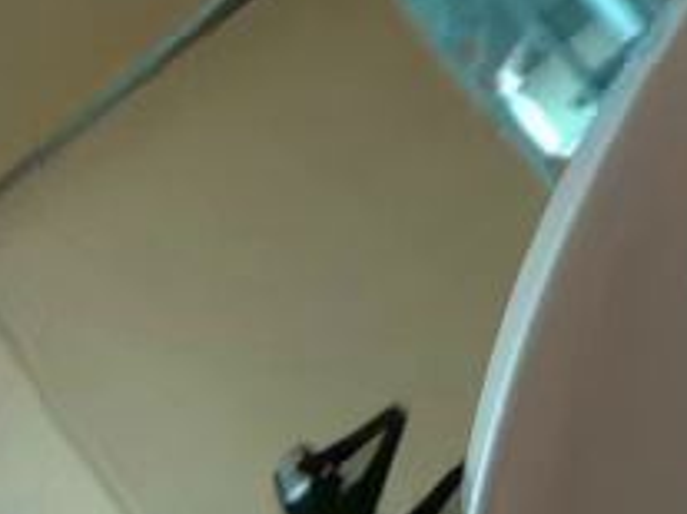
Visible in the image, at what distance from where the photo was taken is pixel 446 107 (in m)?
1.14

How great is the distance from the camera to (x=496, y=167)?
44.43 inches

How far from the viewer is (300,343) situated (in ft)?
3.80

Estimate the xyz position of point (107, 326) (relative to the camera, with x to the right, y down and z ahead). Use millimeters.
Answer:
(-242, 71, 1166)

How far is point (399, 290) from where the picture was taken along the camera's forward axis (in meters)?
1.15

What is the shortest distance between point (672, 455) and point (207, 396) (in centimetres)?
108.0

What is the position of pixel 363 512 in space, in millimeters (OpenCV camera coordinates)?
(16, 167, 717)

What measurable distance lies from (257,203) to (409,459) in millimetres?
315

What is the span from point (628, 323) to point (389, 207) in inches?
41.30

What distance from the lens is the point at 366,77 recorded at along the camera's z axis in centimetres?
115.1

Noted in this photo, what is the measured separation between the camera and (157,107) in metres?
1.16

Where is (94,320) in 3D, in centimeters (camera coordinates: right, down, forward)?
(-25.6, 6.4, 116.6)

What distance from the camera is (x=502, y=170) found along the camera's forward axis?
112.7 cm

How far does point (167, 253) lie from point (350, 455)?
50.5 centimetres

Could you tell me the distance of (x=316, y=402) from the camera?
1153 mm

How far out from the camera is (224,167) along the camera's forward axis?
1160 mm
